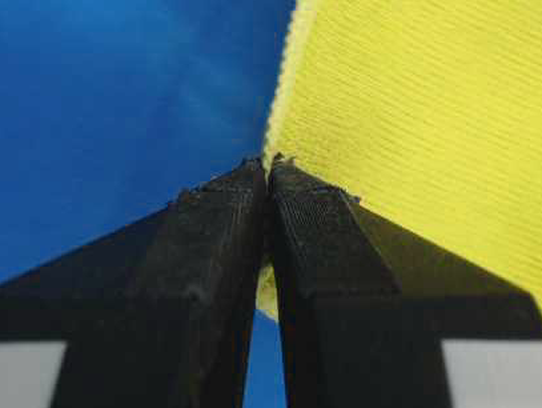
Operator: How far from the camera would you say the spot at <520, 118> is, in millimetres?
Robot: I'd say 191 millimetres.
Operator: How far does the camera sit from the spot at <31, 318>, in millimetres?
Robot: The depth is 84 millimetres.
Operator: Need to know how much deeper the spot at <540, 130> is than the spot at <372, 282>. I need it in millimetres.
Robot: 93 millimetres farther.
Operator: what depth is the spot at <212, 264> at
I need it in millimetres.
Robot: Around 106 millimetres.
Operator: What distance separates the spot at <520, 118> from the spot at <418, 347>, in millimetres?
Robot: Close to 118 millimetres.
Operator: i need the depth for the spot at <418, 399>
I need it in millimetres.
Robot: The spot at <418, 399> sits about 79 millimetres away.
